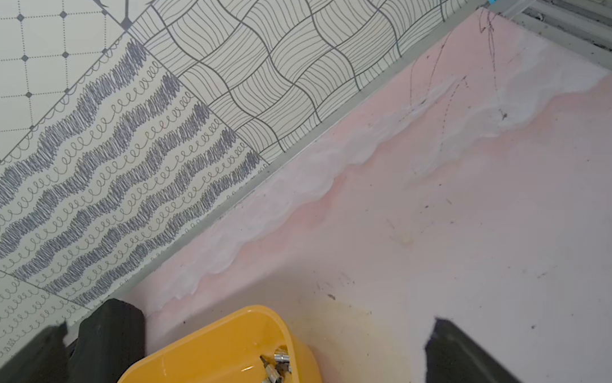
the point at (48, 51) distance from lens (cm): 37
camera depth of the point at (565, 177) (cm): 35
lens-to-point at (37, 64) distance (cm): 37
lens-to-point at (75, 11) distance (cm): 35
